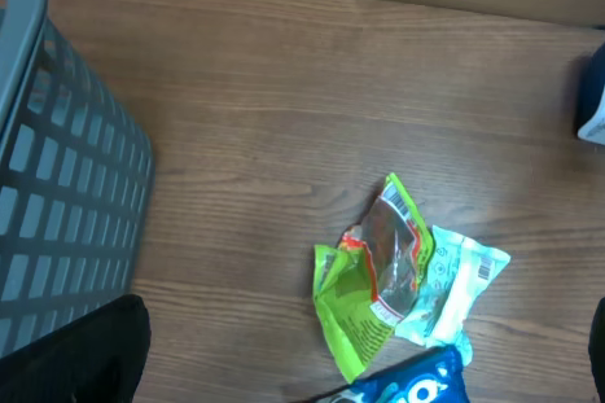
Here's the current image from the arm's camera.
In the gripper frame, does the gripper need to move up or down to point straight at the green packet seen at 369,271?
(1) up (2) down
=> 2
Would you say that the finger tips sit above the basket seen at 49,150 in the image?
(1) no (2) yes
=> 1
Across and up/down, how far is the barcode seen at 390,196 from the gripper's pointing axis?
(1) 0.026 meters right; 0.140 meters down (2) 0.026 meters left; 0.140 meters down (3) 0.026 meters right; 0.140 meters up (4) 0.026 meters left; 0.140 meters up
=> 1
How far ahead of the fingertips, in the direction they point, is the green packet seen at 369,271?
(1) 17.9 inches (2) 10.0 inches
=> 2
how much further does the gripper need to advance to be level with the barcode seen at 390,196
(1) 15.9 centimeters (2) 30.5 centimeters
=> 2
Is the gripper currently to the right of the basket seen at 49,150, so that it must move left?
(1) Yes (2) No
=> 1
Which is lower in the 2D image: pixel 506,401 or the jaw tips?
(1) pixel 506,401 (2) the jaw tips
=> 1
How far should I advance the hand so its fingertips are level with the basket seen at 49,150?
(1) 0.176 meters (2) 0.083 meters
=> 1
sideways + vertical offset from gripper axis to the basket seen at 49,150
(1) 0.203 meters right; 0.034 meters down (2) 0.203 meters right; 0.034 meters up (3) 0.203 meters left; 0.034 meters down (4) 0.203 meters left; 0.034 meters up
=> 3
